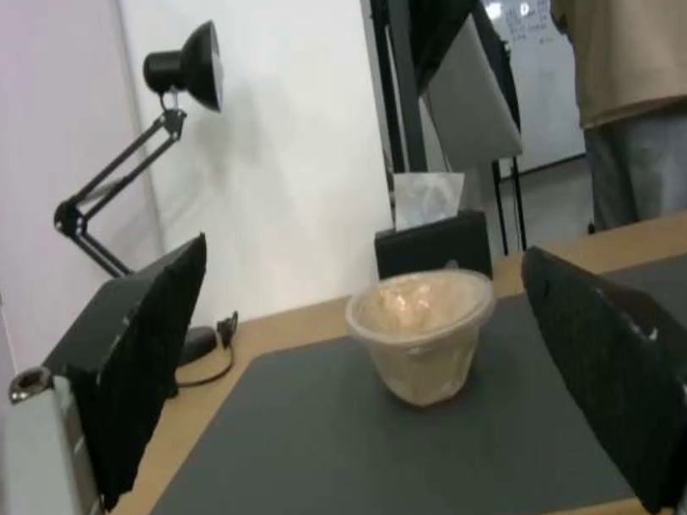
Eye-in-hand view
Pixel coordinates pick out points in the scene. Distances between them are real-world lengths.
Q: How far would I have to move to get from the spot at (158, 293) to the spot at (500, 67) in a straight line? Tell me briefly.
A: Roughly 203.5 centimeters.
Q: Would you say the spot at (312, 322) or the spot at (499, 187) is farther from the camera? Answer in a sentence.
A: The spot at (499, 187) sits farther back.
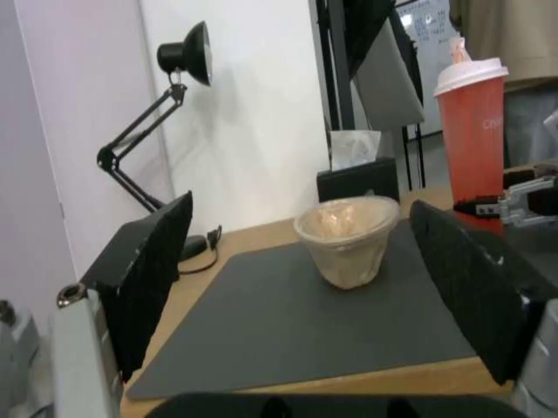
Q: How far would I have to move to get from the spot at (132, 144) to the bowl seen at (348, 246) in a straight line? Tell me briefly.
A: Roughly 66.7 centimeters.
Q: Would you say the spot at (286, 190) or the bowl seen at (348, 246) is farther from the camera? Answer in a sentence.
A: The spot at (286, 190) sits farther back.
